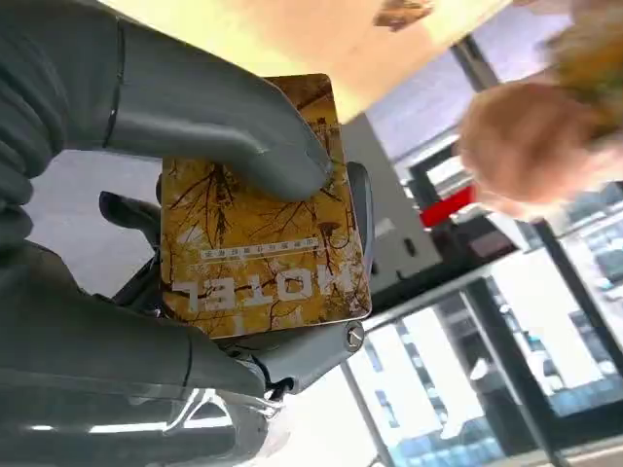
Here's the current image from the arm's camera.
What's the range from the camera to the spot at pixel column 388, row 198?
about 102.5 cm
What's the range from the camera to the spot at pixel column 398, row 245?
about 98.8 cm
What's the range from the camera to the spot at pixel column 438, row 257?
about 94.0 cm
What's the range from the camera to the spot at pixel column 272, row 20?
about 38.5 cm
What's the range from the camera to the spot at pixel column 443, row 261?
about 93.4 cm
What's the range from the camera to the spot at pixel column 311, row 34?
about 42.7 cm
